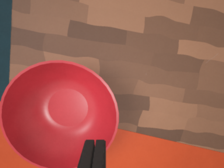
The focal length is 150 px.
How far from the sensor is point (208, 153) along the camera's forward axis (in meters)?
0.275

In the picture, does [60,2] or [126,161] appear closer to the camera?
[60,2]

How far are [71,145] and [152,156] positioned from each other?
0.468 ft

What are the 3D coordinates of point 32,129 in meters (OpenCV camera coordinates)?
(-0.119, 0.069, 0.226)

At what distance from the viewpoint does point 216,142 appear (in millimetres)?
273

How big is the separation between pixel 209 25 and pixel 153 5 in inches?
3.77

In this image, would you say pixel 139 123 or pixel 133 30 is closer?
pixel 133 30

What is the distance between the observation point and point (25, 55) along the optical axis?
8.91 inches

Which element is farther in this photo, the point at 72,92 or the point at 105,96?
the point at 72,92

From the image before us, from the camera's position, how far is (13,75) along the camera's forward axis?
0.755 ft

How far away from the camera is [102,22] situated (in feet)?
0.738

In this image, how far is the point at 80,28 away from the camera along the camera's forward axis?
225mm

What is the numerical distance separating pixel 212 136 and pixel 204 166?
0.195ft

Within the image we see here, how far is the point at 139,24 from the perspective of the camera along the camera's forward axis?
0.229 metres

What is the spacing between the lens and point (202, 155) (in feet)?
0.900

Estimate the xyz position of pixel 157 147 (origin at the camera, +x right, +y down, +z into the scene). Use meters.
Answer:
(0.081, 0.112, 0.266)

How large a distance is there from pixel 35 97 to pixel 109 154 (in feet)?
0.506
